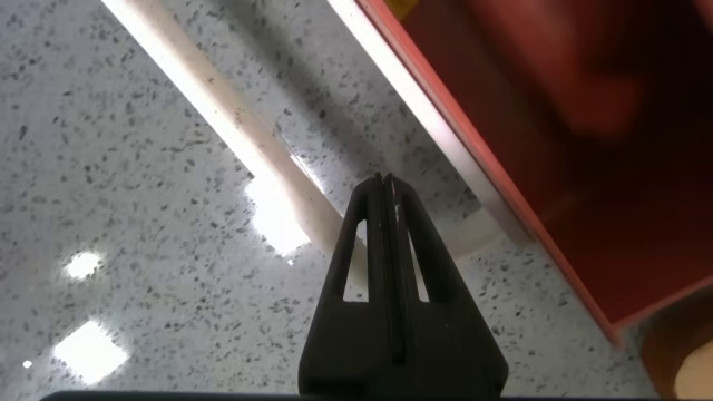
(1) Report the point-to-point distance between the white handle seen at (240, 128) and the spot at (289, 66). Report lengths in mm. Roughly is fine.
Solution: 40
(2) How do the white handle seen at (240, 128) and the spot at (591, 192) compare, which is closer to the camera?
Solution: white handle seen at (240, 128)
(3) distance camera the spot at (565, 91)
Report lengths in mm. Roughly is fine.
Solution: 130
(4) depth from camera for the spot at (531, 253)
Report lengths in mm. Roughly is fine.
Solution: 153
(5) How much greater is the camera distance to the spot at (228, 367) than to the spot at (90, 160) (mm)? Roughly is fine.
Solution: 29
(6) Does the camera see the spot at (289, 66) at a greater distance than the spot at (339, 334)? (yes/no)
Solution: Yes.
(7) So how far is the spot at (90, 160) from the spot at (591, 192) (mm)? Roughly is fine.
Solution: 212
